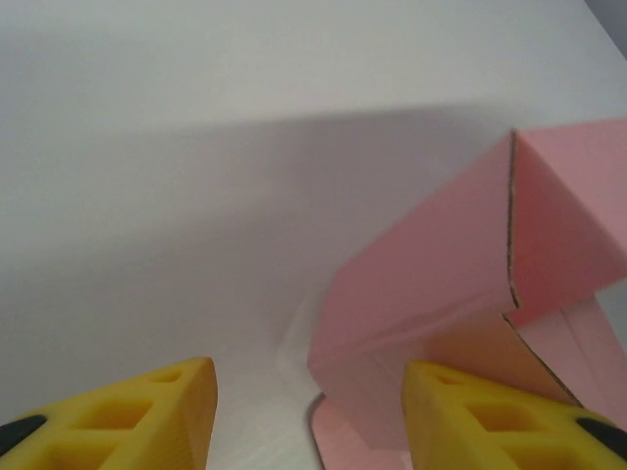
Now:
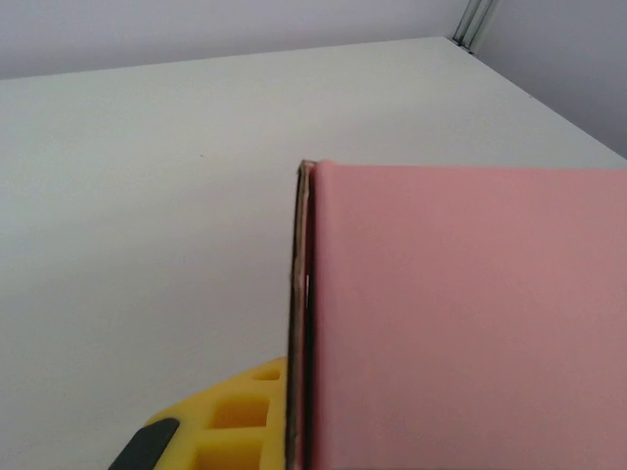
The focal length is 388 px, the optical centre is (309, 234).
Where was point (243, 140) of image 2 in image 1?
out of view
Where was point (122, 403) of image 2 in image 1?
[197, 214]
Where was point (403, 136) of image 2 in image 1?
[474, 12]
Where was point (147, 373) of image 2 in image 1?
[223, 187]
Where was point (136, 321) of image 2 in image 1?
[205, 123]
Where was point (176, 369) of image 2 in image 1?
[257, 191]
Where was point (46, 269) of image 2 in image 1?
[78, 19]
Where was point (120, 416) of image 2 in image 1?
[196, 229]
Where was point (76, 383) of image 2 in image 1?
[136, 178]
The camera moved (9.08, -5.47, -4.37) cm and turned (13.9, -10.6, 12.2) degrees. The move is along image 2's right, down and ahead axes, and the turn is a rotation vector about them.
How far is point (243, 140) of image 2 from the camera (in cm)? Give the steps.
In image 1: out of view, so can't triangulate
Depth ~ 38.3 cm
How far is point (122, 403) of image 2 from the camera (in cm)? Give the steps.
In image 1: (197, 214)
Lens distortion: small
Without the rotation = (197, 214) rotated by (-13.9, 10.6, -12.2) degrees = (278, 324)
Shift in x = 278 - 122 = 156 px
Pixels from centre = 278 - 309 = -31 px
Depth = (focal length * move right - pixels from centre * move ahead) / shift = (388 * 9.08 - (-31) * (-4.37)) / 156 = (3523.04 - 135.47) / 156 = 3387.57 / 156 = 21.7 cm
